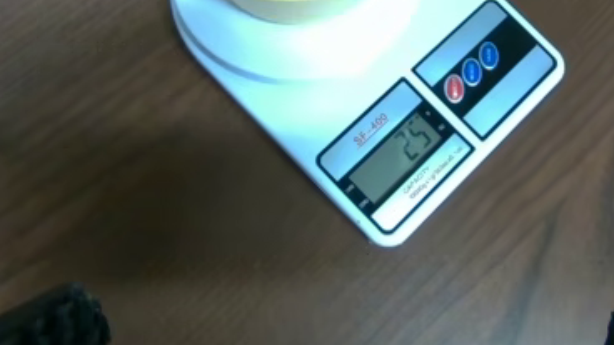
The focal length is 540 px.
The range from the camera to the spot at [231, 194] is 30.2 cm.
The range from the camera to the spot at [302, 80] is 28.3 cm.
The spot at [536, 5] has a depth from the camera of 31.8 cm.
